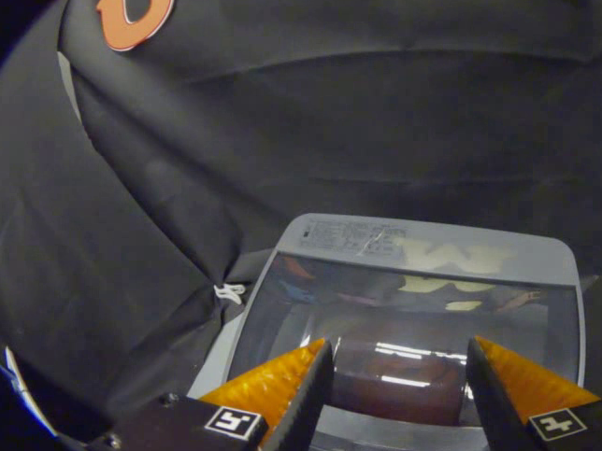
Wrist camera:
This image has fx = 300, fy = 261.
- Measure the straight-line distance from the spot at (590,189) to the spot at (569,208). Measure in inches.
= 3.4
- What depth does the camera see the spot at (548,147) at in inches?
= 16.3
- Of the spot at (386,144) and the spot at (473,123), which sits deeper in the scene?
= spot at (386,144)
- Checking: how far is the spot at (569,208) from my camera right now in inches?
= 20.1
- Report the depth value at the spot at (590,189). Measure in inches.
= 17.3
- Distance from camera: which is greater, the spot at (482,225) or the spot at (263,392)?
= spot at (482,225)
